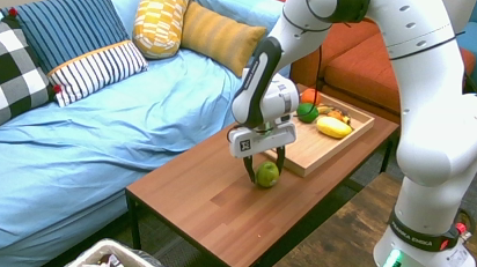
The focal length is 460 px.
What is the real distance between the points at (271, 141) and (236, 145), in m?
0.107
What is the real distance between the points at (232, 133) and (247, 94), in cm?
19.8
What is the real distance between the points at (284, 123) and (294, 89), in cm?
15.8
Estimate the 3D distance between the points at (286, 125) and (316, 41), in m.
0.357
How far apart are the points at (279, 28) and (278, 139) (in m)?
0.396
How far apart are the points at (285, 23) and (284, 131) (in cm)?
39.9
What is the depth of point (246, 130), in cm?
127.9
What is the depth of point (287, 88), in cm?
114.9
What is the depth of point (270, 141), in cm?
130.6
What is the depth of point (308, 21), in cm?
94.9
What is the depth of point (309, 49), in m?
1.004
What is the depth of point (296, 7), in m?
0.949
